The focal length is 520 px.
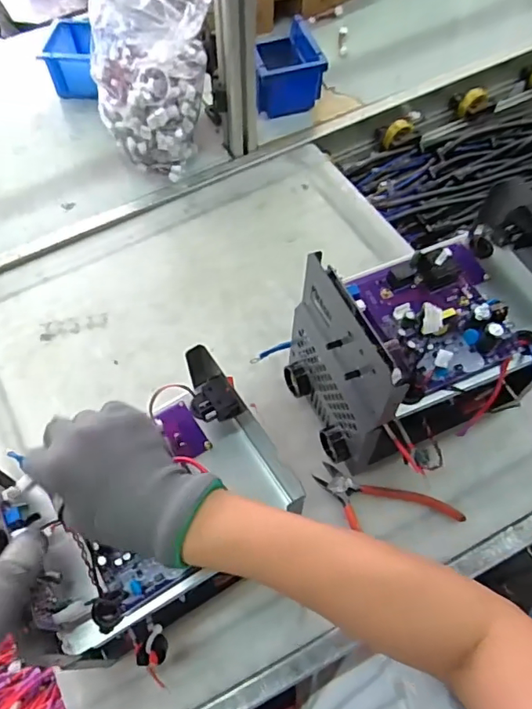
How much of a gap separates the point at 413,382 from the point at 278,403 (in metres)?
0.18

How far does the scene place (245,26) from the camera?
68.2 centimetres

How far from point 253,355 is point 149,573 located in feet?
1.03

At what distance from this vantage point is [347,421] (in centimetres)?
51.7

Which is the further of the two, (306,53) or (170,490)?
(306,53)

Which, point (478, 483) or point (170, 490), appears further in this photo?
point (478, 483)

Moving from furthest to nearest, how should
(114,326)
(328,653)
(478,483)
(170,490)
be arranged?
(114,326), (478,483), (328,653), (170,490)

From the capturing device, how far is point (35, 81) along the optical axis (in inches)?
37.64

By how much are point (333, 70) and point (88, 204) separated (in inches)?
18.49

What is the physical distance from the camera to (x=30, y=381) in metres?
0.63

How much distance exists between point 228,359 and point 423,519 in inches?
10.93

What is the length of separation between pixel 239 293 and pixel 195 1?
36.6 centimetres

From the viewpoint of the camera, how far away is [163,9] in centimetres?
70.6

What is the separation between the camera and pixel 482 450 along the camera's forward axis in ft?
1.77

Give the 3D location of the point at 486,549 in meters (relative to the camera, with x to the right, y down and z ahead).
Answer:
(0.213, 0.190, 0.505)

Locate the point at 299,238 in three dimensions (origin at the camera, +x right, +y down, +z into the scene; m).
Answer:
(0.043, -0.151, 0.731)

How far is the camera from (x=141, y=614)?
0.36m

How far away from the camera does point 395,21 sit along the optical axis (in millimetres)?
1027

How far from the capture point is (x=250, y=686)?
17.31 inches

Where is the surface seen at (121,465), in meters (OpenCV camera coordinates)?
(-0.094, 0.073, 0.327)

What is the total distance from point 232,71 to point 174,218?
19.3 cm

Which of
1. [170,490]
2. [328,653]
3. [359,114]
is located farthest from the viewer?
[359,114]

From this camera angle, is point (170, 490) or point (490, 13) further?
point (490, 13)
